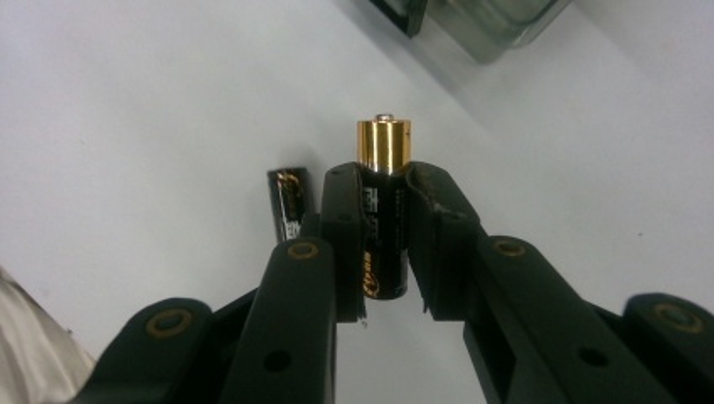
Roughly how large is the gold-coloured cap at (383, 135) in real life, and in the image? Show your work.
True span ≈ 1.5 cm
Opposite edges: (383, 115), (383, 172)
Span in pixels = 172 - 115 = 57 px
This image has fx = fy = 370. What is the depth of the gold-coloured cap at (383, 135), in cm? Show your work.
Distance from the camera = focal length × true span / span in pixels = 370 × 1.5 / 57 = 9.7 cm
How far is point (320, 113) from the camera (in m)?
0.129
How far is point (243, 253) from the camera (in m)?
0.139
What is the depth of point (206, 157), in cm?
13.7
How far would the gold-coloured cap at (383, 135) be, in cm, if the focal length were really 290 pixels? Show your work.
Distance from the camera = focal length × true span / span in pixels = 290 × 1.5 / 57 = 7.6 cm
